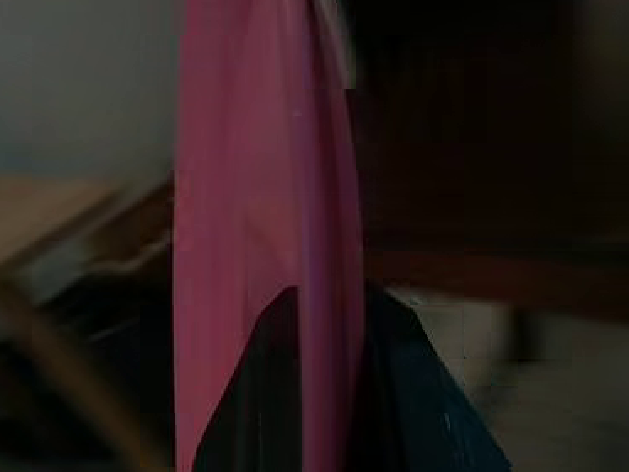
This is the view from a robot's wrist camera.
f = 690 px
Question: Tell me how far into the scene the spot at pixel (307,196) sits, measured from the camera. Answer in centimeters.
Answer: 6.5 cm.

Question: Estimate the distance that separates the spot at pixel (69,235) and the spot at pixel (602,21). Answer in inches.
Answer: 28.0 in.

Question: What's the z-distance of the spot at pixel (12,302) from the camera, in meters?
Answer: 0.714 m.

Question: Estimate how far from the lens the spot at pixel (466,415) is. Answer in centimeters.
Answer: 7.6 cm.

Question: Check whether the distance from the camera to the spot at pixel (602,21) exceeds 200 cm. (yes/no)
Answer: No.

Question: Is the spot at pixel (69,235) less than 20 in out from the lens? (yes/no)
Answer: No.

